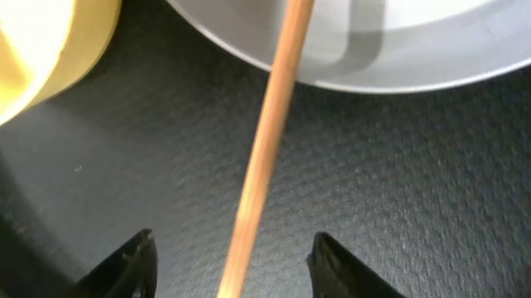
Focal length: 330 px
The approach depth from the fingertips to the plate at [432, 19] is about 4.4 centimetres.
For a straight-on approach to the yellow bowl at [18, 8], shift the end effector 9.4 centimetres to the left and 6.1 centimetres up.
Aligning the TCP with the plate at [432, 19] requires a shift to the right.
For the fingertips to be even with the yellow bowl at [18, 8], the arm must advance 7.8 centimetres.
In the gripper frame, the vertical correction needed to align with the plate at [432, 19] is 6.0 centimetres up.
